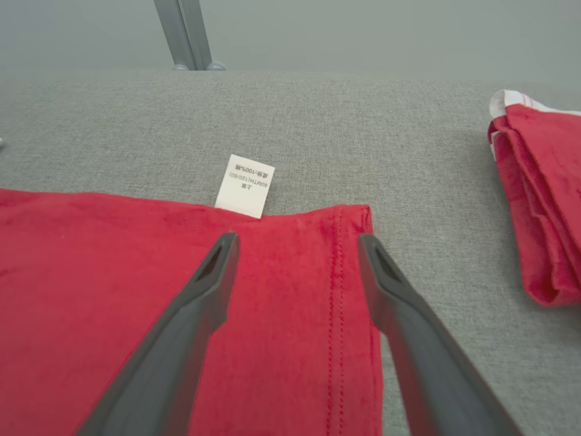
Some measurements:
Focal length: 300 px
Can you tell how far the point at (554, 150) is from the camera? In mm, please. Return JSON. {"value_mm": 151}
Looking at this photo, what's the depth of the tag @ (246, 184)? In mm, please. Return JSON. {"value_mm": 165}
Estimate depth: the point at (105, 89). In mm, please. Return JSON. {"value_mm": 267}
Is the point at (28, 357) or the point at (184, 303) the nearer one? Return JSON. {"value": "point at (184, 303)"}
